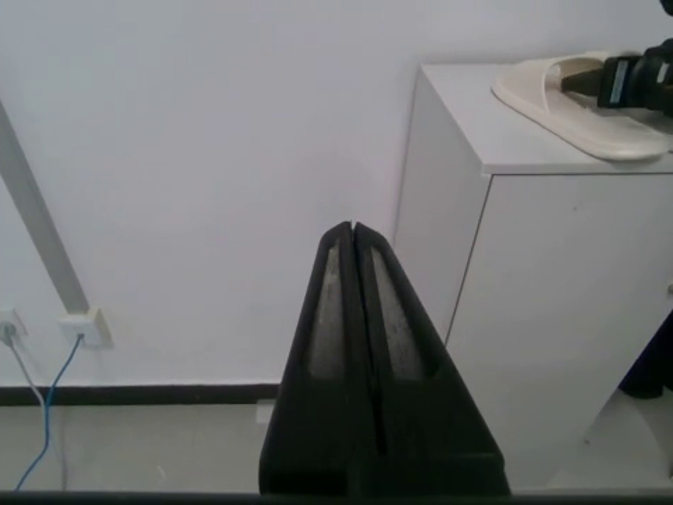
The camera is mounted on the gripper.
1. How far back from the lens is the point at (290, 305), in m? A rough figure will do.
~0.88 meters.
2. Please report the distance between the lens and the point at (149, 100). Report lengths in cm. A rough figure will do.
~62 centimeters.
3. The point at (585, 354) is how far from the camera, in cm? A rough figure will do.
~57 centimeters.
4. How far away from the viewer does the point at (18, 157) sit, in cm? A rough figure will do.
~65 centimeters.
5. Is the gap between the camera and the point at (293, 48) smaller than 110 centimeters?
Yes.
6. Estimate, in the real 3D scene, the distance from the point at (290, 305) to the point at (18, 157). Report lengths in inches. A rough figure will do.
~20 inches.
